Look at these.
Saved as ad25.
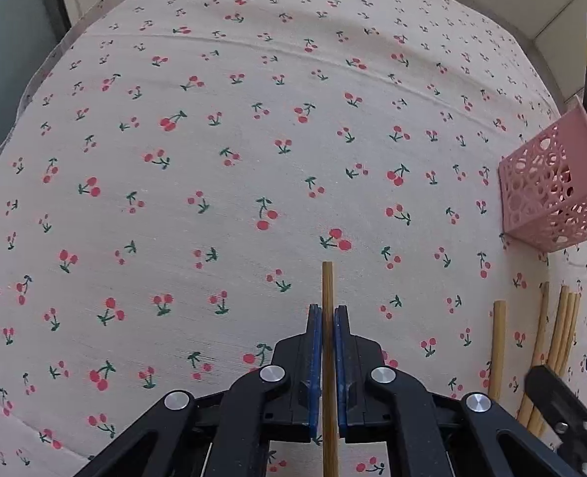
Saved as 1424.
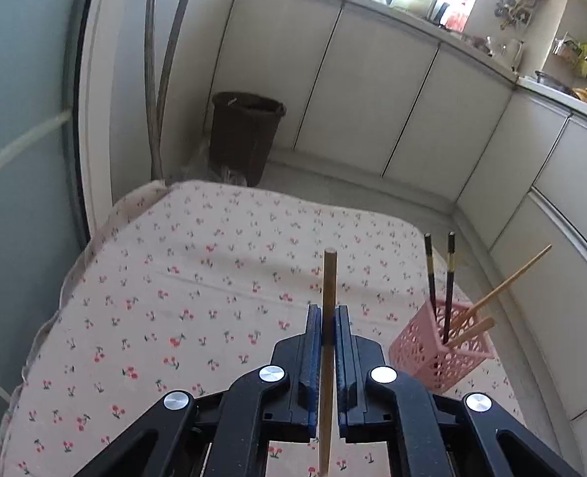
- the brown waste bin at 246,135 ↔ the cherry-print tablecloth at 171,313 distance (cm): 73
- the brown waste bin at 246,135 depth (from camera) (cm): 93
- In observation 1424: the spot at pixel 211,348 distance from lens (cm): 31
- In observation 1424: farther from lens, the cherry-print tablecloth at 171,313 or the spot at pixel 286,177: spot at pixel 286,177
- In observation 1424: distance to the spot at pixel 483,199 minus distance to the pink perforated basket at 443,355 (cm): 86
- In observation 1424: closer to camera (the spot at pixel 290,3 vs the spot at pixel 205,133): spot at pixel 290,3
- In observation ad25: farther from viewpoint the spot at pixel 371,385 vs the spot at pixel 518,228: spot at pixel 518,228
